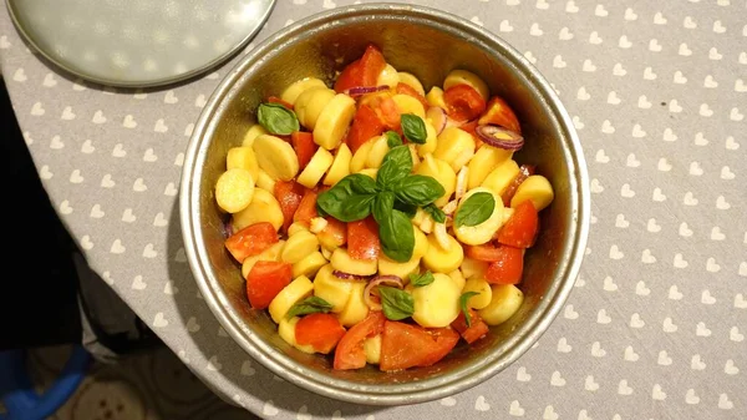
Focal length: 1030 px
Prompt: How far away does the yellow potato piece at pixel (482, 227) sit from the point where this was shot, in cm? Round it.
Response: roughly 59 centimeters

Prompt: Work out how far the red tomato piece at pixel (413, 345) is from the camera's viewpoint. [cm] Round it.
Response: roughly 58 centimeters

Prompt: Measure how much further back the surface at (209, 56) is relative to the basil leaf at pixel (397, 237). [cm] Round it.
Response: roughly 10 centimeters

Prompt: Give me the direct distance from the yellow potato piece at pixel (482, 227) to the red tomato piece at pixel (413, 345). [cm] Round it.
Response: roughly 8 centimeters

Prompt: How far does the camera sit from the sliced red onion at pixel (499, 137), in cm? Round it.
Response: roughly 61 centimeters

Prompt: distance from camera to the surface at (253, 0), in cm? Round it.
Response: roughly 67 centimeters

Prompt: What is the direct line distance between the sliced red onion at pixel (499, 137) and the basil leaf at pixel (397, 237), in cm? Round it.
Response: roughly 10 centimeters

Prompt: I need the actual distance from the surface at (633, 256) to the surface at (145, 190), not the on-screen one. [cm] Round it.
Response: roughly 31 centimeters

